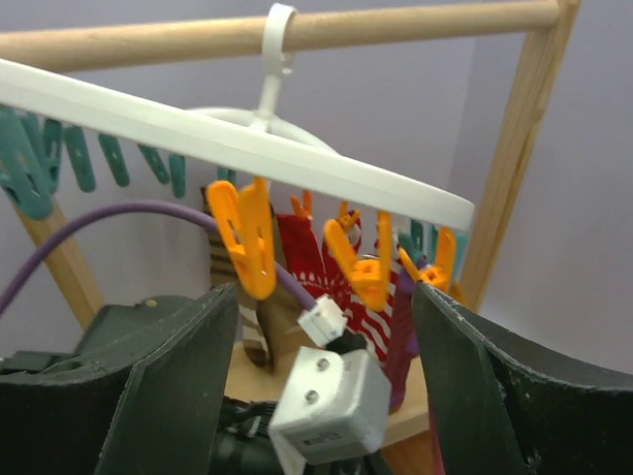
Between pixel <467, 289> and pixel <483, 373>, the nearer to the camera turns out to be pixel <483, 373>.
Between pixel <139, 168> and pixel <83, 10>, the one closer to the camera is pixel <83, 10>.
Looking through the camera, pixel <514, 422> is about 66 mm away.
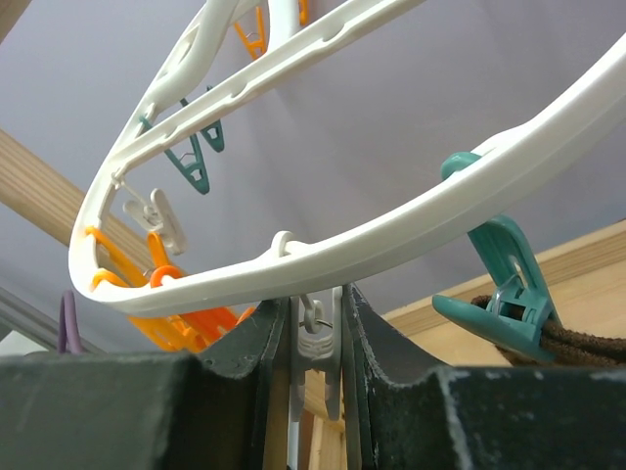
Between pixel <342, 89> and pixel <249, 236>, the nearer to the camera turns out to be pixel <342, 89>.
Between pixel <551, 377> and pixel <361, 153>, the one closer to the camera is pixel <551, 377>.
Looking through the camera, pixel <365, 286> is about 627 mm away.
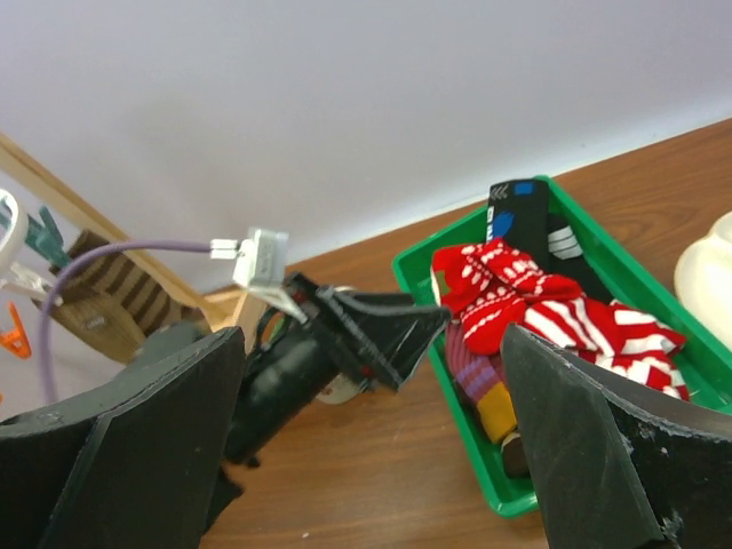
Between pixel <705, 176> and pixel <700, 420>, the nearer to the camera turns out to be pixel <700, 420>.
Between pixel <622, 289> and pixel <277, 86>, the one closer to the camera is pixel <622, 289>.
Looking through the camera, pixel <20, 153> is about 580 mm away.
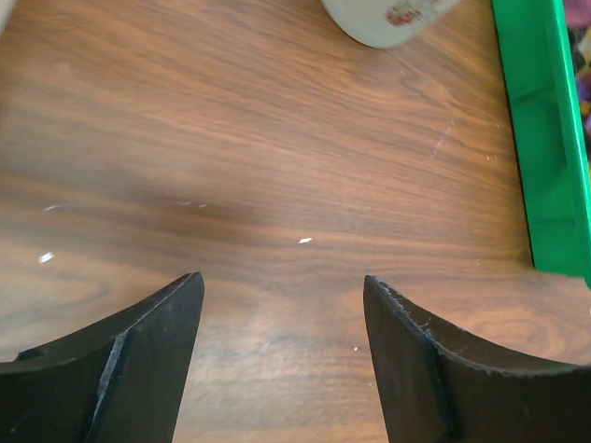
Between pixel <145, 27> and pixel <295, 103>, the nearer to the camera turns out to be pixel <145, 27>.
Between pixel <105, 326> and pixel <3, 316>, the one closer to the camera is pixel <105, 326>.
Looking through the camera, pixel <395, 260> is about 284 mm away.
